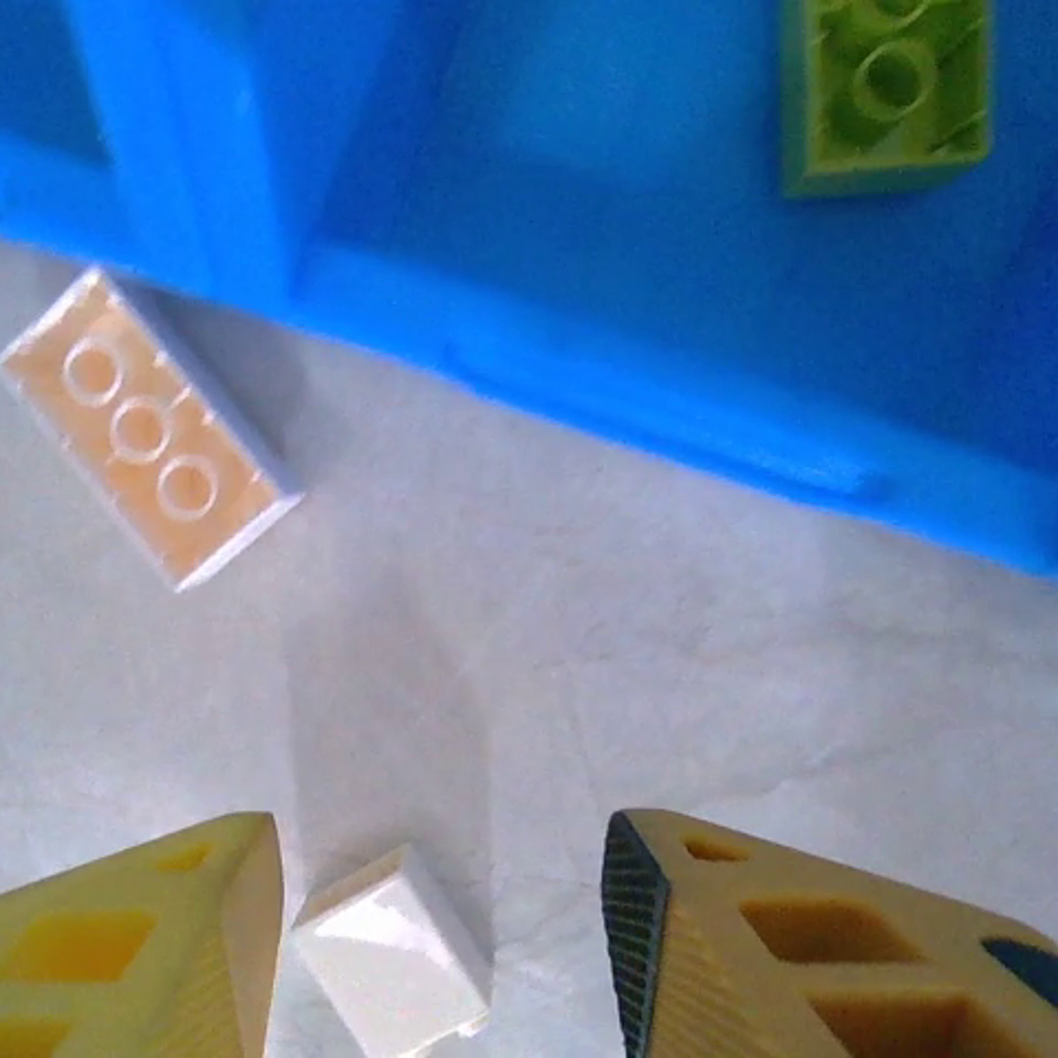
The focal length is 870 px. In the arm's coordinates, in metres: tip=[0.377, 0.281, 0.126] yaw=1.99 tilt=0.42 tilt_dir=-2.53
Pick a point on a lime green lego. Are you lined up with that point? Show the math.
Lime green lego: at (884, 76)
Going straight down, the gripper lands at: (481, 660)
Gap right in the image ≈ 0.078 m
Gap up in the image ≈ 0.117 m
Image right, in the arm's axes = (cos(yaw), sin(yaw)) = (cos(1.99), sin(1.99)) = (-0.407, 0.913)
Image up, in the arm's axes = (-sin(yaw), cos(yaw)) = (-0.913, -0.407)
Move = gap right × image right + gap up × image up = 0.078 × (-0.407, 0.913) + 0.117 × (-0.913, -0.407) = (-0.139, 0.024) m
Goal = tip + move = (0.377, 0.281) + (-0.139, 0.024) = (0.238, 0.305) m
Length of the move = √((-0.139)² + 0.024²) = 0.141 m
Lined up (within 0.02 m)? 0.141 ≥ 0.02, so no
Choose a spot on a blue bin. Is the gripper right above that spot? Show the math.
Blue bin: at (516, 197)
Going straight down, the gripper lands at: (481, 660)
Gap right in the image ≈ 0.008 m
Gap up in the image ≈ 0.102 m
Image right, in the arm's axes = (cos(yaw), sin(yaw)) = (cos(1.99), sin(1.99)) = (-0.407, 0.913)
Image up, in the arm's axes = (-sin(yaw), cos(yaw)) = (-0.913, -0.407)
Move = gap right × image right + gap up × image up = 0.008 × (-0.407, 0.913) + 0.102 × (-0.913, -0.407) = (-0.096, -0.034) m
Goal = tip + move = (0.377, 0.281) + (-0.096, -0.034) = (0.281, 0.247) m
Length of the move = √((-0.096)² + (-0.034)²) = 0.102 m
Lined up (within 0.02 m)? 0.102 ≥ 0.02, so no
